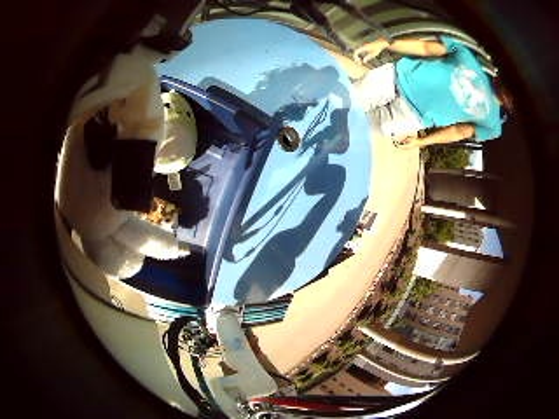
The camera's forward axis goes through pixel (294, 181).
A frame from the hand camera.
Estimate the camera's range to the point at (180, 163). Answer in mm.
Looks like 175 mm.

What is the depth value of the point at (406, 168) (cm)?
Close to 364.6 cm.

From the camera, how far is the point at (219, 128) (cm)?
It's about 25.1 cm away.

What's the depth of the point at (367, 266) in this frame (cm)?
It's about 277.2 cm away.

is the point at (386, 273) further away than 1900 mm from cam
yes

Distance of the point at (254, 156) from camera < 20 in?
yes

